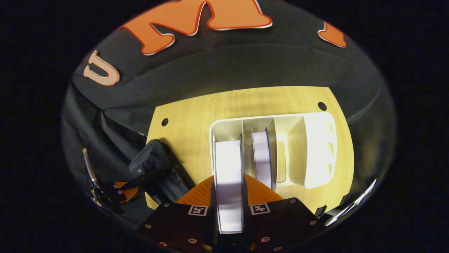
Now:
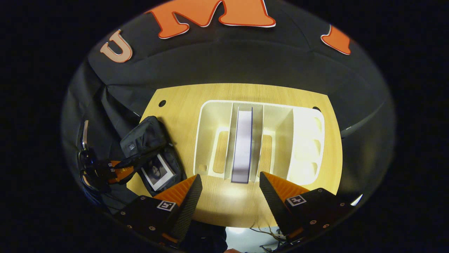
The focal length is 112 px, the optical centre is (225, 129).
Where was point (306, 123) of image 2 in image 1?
[318, 129]
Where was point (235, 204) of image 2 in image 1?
hidden
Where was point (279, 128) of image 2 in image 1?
[291, 131]
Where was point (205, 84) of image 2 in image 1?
[205, 95]
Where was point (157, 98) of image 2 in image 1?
[158, 116]
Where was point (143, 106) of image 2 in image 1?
[146, 126]
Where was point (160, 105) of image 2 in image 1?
[163, 124]
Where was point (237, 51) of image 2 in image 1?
[233, 58]
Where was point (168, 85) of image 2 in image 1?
[166, 101]
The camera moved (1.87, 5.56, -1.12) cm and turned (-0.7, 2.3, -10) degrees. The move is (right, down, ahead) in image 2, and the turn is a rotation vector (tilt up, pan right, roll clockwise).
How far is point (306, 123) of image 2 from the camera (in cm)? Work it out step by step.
In image 1: (318, 129)
Lens distortion: too large to triangulate
Depth by eye ≈ 24.4 cm
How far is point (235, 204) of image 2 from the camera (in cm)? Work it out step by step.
In image 1: hidden, so can't triangulate
Depth by eye ≈ 32.8 cm
